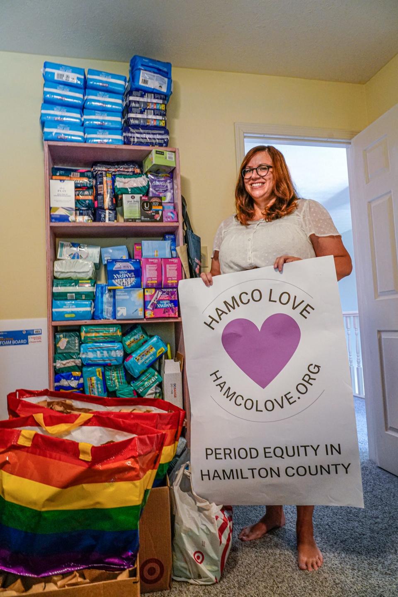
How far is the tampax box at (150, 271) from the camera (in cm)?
224.2
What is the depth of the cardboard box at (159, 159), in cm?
227.5
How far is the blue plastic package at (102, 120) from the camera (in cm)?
227.9
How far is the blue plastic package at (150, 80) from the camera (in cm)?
233.0
